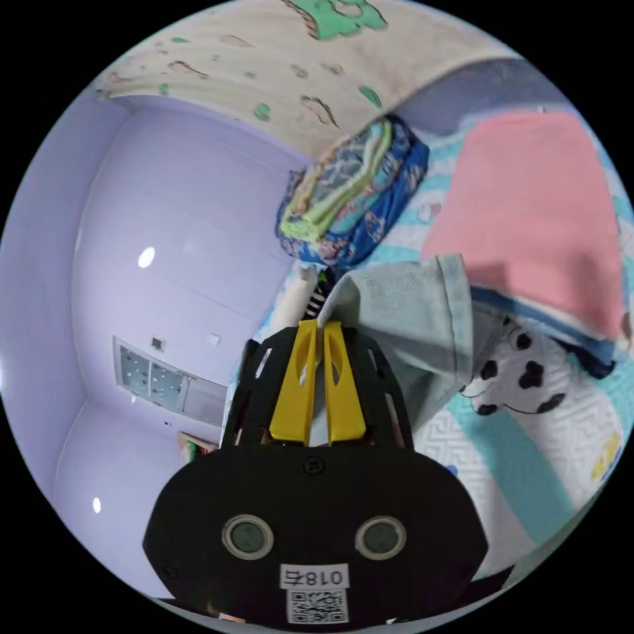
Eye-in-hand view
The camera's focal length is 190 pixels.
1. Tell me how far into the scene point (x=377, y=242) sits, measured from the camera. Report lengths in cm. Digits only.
48.9
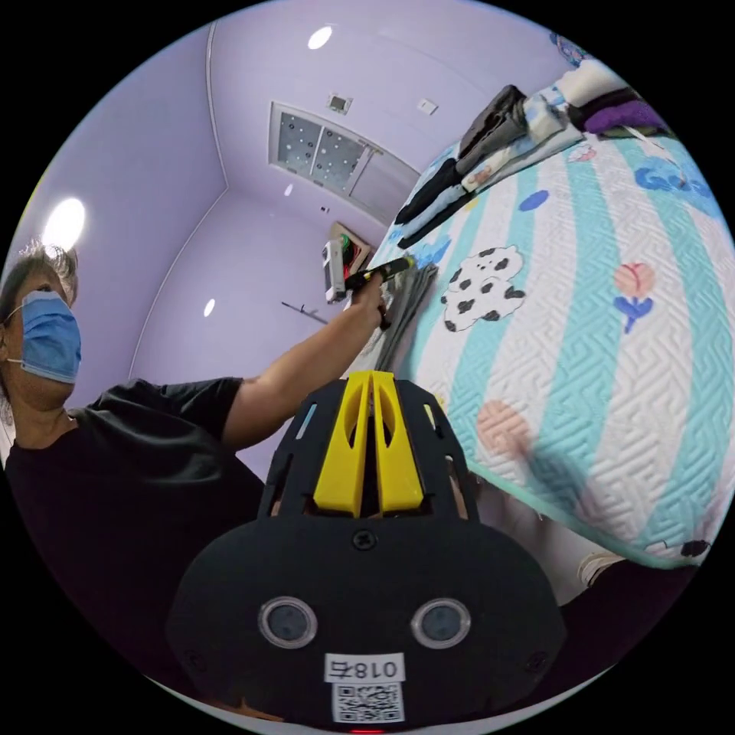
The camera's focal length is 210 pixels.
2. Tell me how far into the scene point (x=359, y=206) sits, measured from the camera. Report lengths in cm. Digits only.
171.7
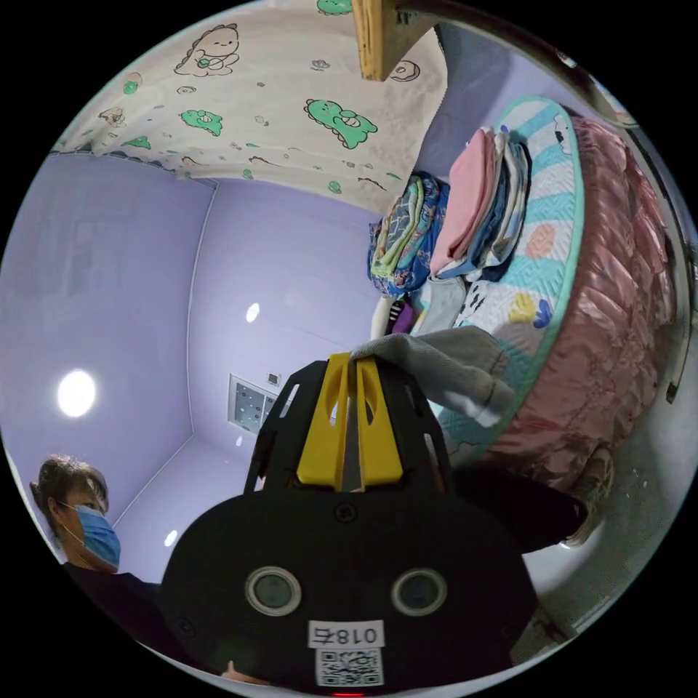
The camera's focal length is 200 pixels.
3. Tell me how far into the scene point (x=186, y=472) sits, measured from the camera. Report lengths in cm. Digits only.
207.7
